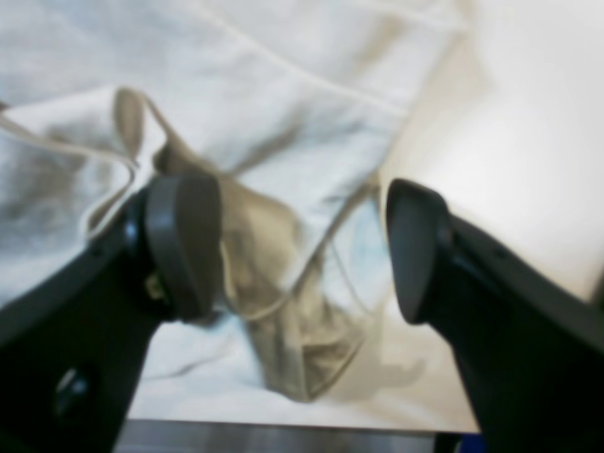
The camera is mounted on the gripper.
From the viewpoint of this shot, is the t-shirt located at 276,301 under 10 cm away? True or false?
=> false
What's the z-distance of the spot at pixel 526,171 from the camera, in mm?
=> 126 mm
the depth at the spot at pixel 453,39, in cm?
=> 10.7 cm
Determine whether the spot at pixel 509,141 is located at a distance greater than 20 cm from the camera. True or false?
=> false
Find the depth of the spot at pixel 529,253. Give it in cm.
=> 14.1 cm
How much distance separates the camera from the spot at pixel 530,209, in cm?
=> 13.2 cm
